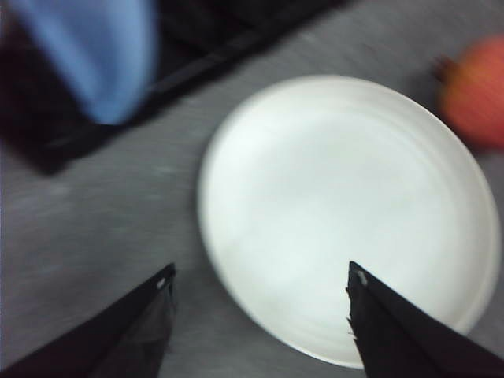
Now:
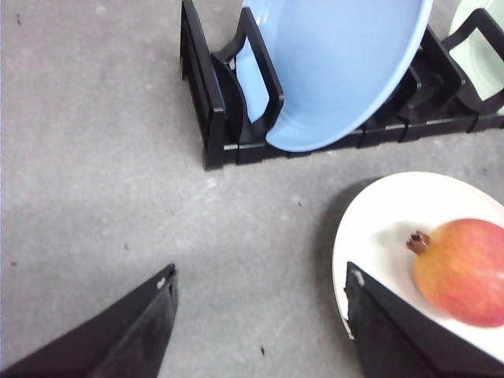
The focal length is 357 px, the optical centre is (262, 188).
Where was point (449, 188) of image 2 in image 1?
[320, 89]
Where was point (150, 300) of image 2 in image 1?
on the gripper
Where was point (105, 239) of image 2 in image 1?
out of view
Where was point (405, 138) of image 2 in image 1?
[264, 46]
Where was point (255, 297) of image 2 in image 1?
hidden
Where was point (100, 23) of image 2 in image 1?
out of view
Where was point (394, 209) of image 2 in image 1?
[267, 137]
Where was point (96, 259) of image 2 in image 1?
out of view
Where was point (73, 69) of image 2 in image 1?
out of view
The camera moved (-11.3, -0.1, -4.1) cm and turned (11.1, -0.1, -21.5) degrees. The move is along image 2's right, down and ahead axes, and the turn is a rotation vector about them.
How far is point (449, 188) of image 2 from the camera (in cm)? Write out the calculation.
In image 1: (320, 89)
Lens distortion: small
Corrected for the turn = (320, 89) rotated by (-11.1, 0.1, 21.5) degrees = (338, 186)
Disparity in x = 338 - 449 = -111 px
Pixels from centre = 338 - 262 = 76 px
Depth = (focal length · move right - pixels from centre · move ahead) / disparity = (357 · (-11.3) - 76 · (-4.1)) / (-111) = (-4034.1 - (-311.6)) / (-111) = -3722.5 / (-111) = 33.5 cm
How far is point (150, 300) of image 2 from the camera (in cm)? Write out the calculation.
In image 1: it moves with the camera, so can't triangulate
Depth ≈ 9.8 cm
